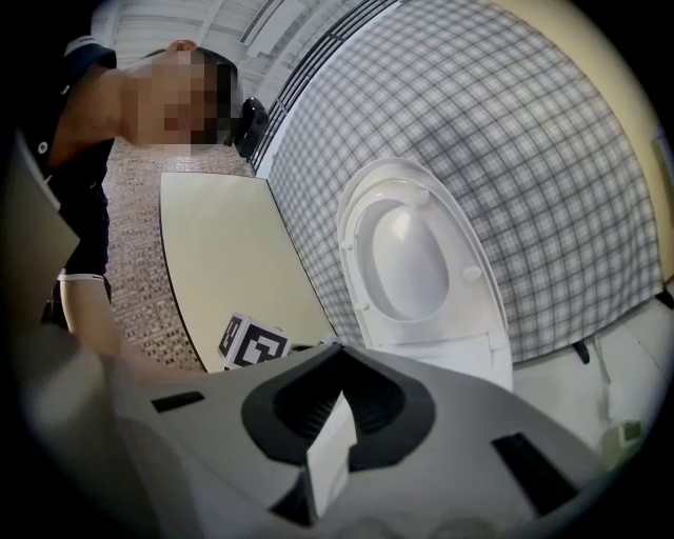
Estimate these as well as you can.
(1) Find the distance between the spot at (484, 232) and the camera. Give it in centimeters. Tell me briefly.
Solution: Looks like 40.1 cm.
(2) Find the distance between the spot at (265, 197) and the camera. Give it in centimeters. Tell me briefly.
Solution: Looks like 119.7 cm.
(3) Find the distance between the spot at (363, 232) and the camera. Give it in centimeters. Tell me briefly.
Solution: Looks like 45.3 cm.
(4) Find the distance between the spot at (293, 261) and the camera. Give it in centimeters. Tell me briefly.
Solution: Looks like 118.5 cm.
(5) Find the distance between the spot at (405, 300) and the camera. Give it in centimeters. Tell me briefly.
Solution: Looks like 42.2 cm.
